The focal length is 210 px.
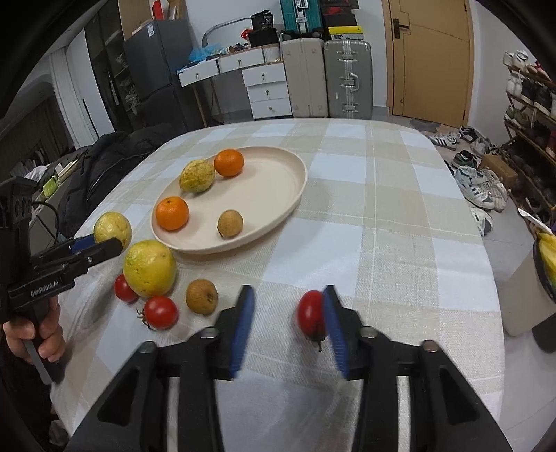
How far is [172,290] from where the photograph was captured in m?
0.186

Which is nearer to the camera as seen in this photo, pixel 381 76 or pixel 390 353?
pixel 390 353

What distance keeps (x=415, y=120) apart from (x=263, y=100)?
1.990 m

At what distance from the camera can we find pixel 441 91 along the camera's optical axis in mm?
1822

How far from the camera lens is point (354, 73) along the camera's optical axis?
4.702 feet

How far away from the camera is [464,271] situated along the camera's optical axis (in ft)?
0.492

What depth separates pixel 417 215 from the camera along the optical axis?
0.206m

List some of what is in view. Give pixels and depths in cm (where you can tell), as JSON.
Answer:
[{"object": "dark coat", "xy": [104, 167]}, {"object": "brown fruit", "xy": [202, 296], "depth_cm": 15.4}, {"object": "red tomato", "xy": [310, 318], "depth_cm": 12.7}]

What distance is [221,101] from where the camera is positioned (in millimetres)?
2567

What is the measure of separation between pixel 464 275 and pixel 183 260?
0.286 meters

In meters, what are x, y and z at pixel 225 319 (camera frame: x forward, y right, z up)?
(0.087, -0.028, -0.035)

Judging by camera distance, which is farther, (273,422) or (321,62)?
(321,62)

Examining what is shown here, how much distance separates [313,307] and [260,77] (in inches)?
88.32

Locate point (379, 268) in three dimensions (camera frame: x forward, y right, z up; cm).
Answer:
(17.3, 8.0, -2.4)

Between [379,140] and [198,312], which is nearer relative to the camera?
[198,312]

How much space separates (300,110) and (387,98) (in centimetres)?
148.4

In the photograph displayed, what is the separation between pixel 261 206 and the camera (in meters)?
0.245

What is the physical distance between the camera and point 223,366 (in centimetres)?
6.3
